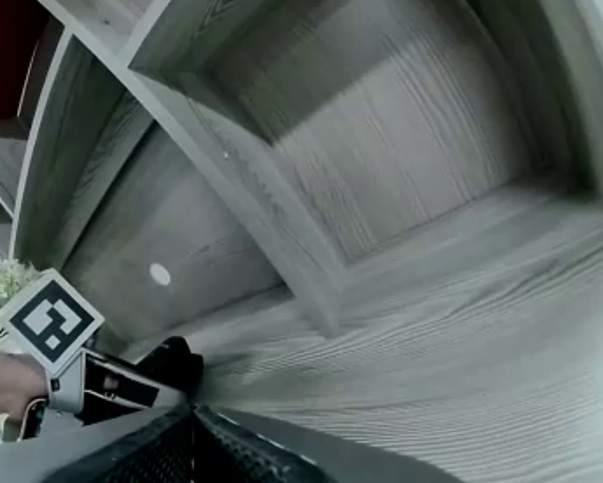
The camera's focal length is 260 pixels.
Is pixel x=224, y=154 less than 300mm from the camera? yes
Work out whether pixel x=112, y=282 or pixel x=49, y=399 is the more distant one. Pixel x=112, y=282 is further.
Along the optical axis, what's the offset from pixel x=278, y=433 to pixel x=327, y=315? Roughly 150mm.
Checking: how far is pixel x=415, y=335 from my camera right now? About 189mm.
Please report the distance between the lens and pixel x=380, y=104. Somewhere near 262mm.
Please compute the straight-line distance between pixel x=278, y=433 and pixel x=224, y=154. 184mm or so.
Could you tell me how far apart pixel x=112, y=282 and pixel x=49, y=399 really are? ~420mm
